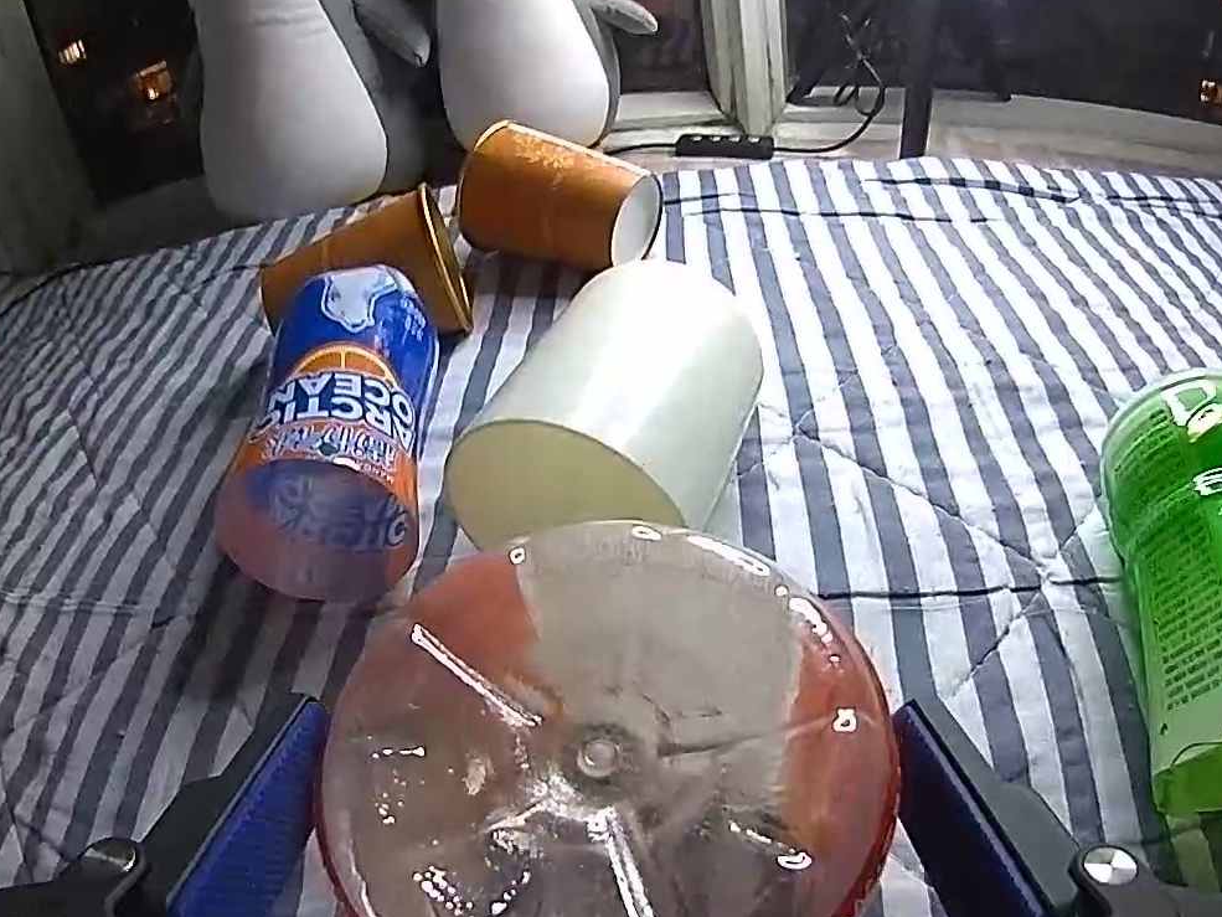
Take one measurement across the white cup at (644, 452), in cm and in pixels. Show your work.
Physical span ≈ 6.5 cm
Opposite edges: (526, 355), (713, 509)
Span in the image = √((713 − 526)² + (509 − 355)²) = 242 px
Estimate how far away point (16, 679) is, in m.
0.225
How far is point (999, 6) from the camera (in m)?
0.451
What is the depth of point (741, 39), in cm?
46.8
